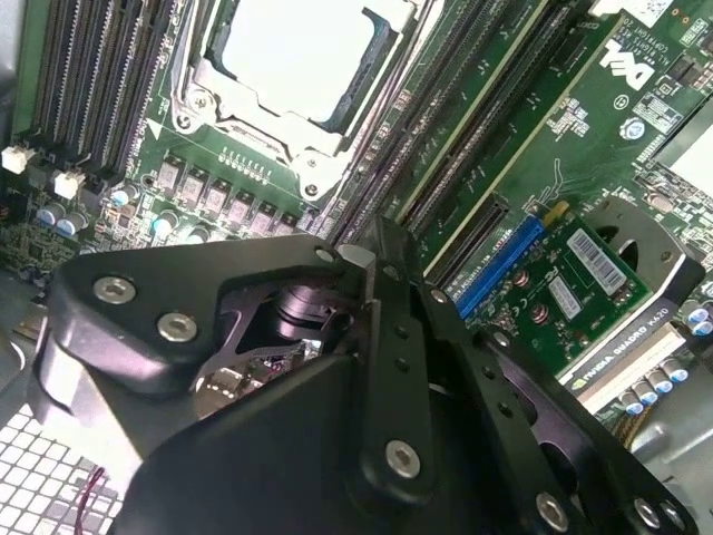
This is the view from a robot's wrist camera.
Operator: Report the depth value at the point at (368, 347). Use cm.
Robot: About 8.7 cm.
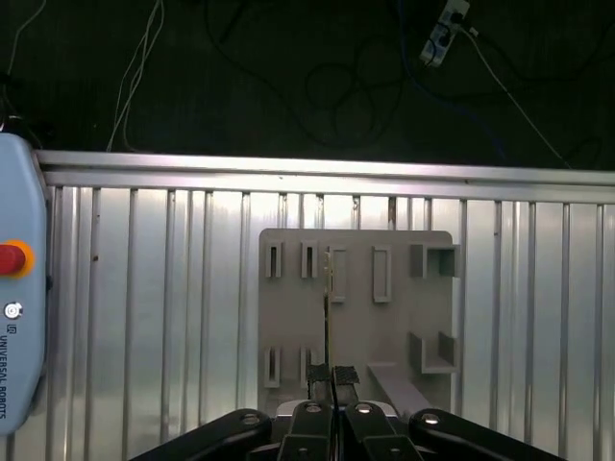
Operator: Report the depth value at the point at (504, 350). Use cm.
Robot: About 41.9 cm.
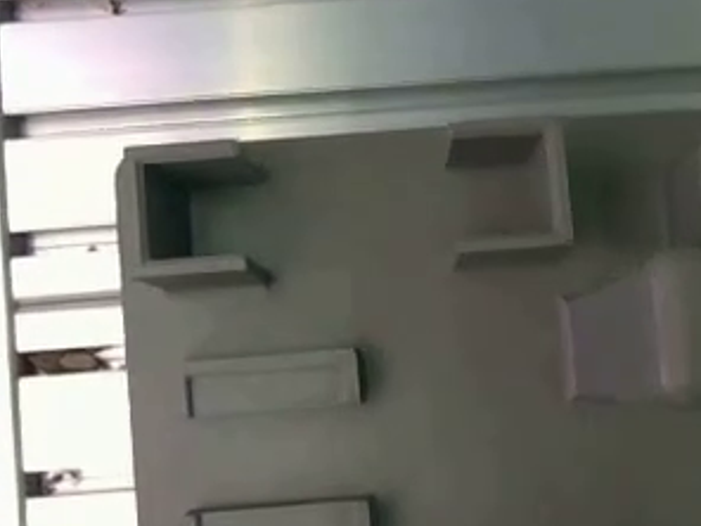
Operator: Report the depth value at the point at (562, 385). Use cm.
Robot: About 29.9 cm.
